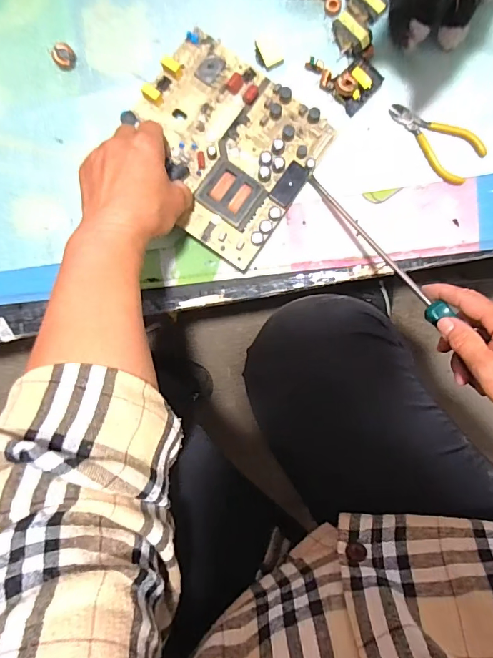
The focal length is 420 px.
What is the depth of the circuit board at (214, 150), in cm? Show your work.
Opposite edges: (142, 84), (298, 195)
Actual size ≈ 19.6 cm
Size in pixels = √((298 − 142)² + (195 − 84)²) = 191 px
Depth = focal length × actual size ÷ size in pixels = 420 × 19.6 ÷ 191 = 43.1 cm
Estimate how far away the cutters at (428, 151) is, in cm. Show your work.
Opposite edges: (389, 109), (486, 154)
Actual size ≈ 11.3 cm
Size in pixels = √((486 − 389)² + (154 − 109)²) = 107 px
Depth = focal length × actual size ÷ size in pixels = 420 × 11.3 ÷ 107 = 44.4 cm
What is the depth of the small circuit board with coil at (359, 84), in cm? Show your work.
Opposite edges: (339, 102), (374, 67)
Actual size ≈ 5.1 cm
Size in pixels = √((374 − 339)² + (102 − 67)²) = 49 px
Depth = focal length × actual size ÷ size in pixels = 420 × 5.1 ÷ 49 = 43.7 cm
